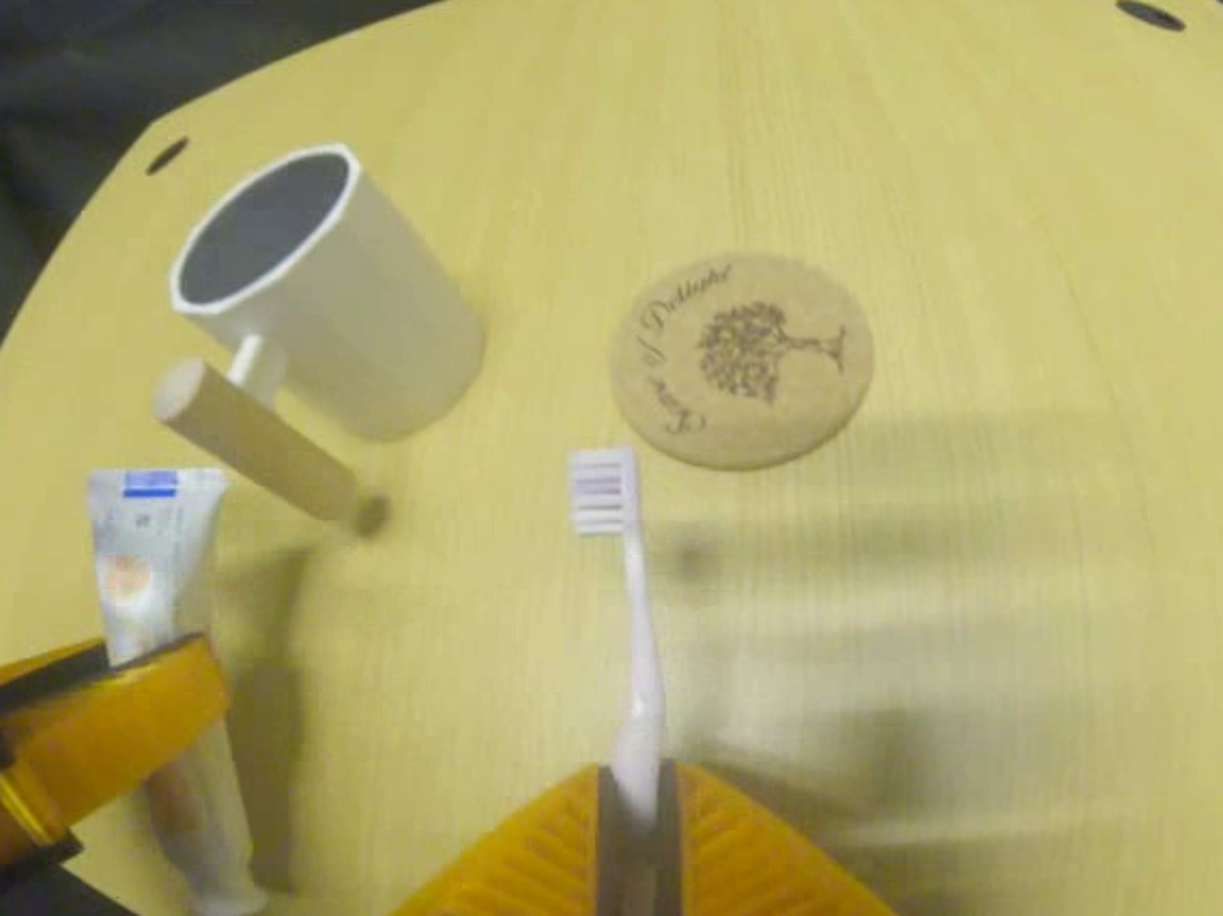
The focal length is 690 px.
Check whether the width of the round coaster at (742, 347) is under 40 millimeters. No
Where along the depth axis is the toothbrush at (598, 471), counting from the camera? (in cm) I'd say 16.3 centimeters.
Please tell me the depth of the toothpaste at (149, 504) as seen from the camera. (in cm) Somewhere near 16.0 centimeters.
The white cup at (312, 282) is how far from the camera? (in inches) It's roughly 6.8 inches from the lens.
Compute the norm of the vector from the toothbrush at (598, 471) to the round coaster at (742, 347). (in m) 0.101 meters
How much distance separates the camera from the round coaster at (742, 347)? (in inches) Depth: 9.3 inches.
